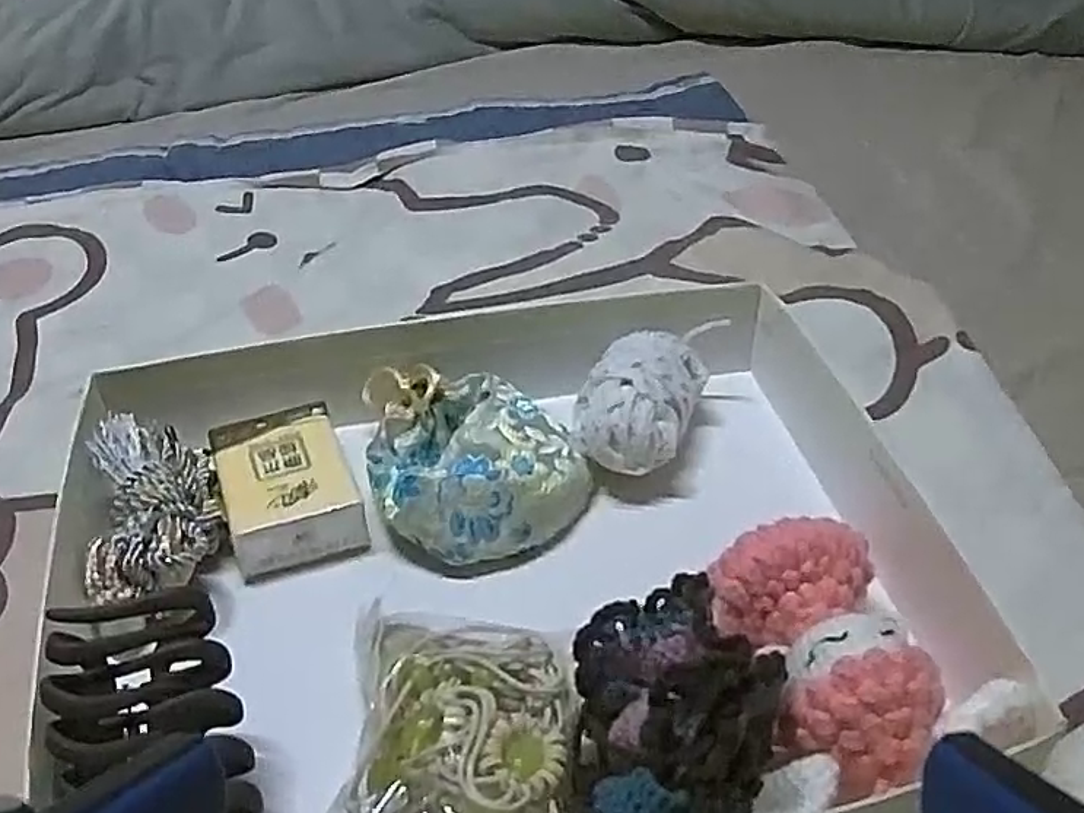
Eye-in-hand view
- Which one is more distant from the lens: the small box at (x=286, y=485) or the shallow white box at (x=781, y=440)? Return JSON.
- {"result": "shallow white box"}
- Looking at the picture, what's the actual width of the small box at (x=286, y=485) in cm? Return JSON.
- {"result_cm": 5.3}
